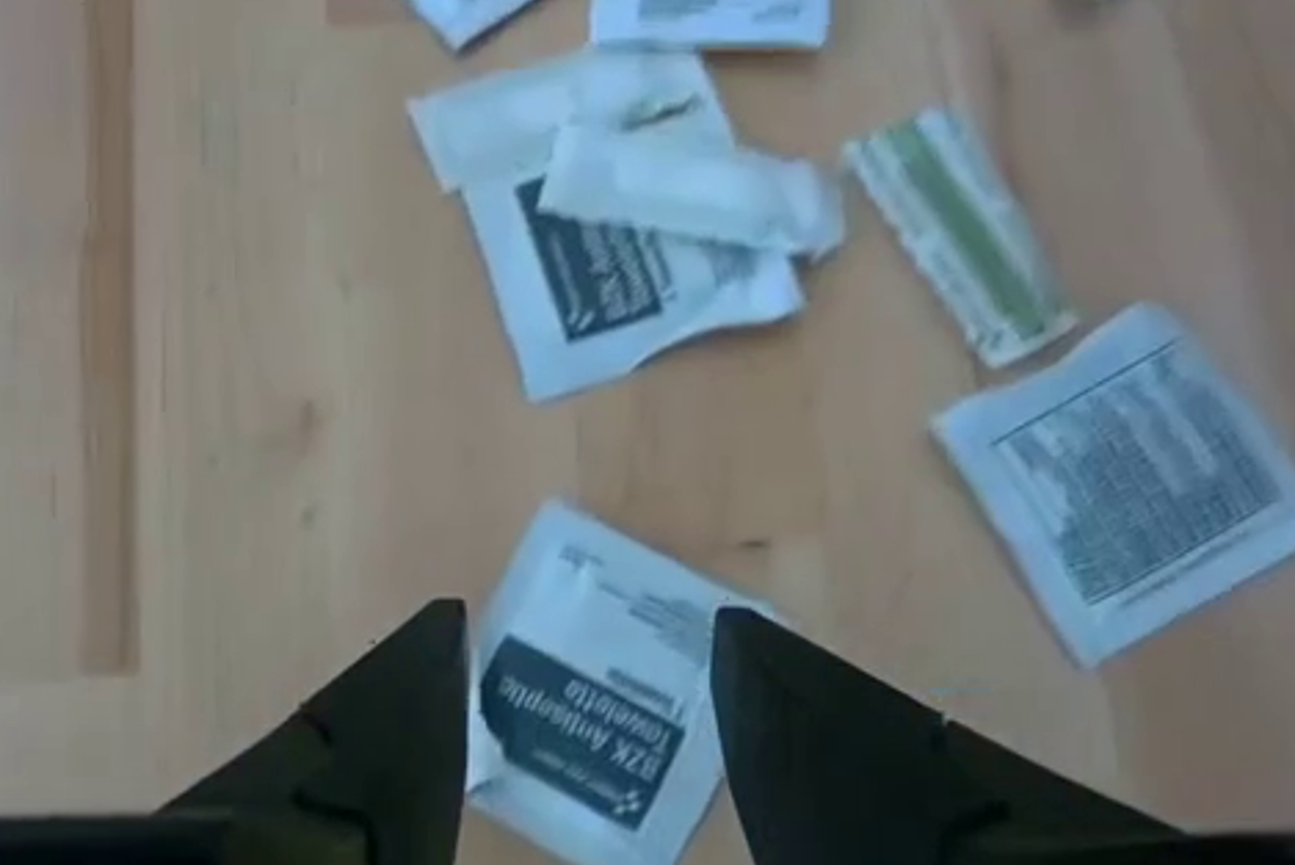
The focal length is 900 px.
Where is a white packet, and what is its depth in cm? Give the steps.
Position in the image: (1144, 490)
Opposite edges: (1010, 551), (1247, 403)
Size in the image = sqrt((1247 - 1010)^2 + (551 - 403)^2) = 279 px
Actual size ≈ 5.4 cm
Distance from the camera = focal length * actual size / size in the image = 900 * 5.4 / 279 = 17.4 cm
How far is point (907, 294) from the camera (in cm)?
17.5
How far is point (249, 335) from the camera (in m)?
0.180
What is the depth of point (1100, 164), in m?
0.178
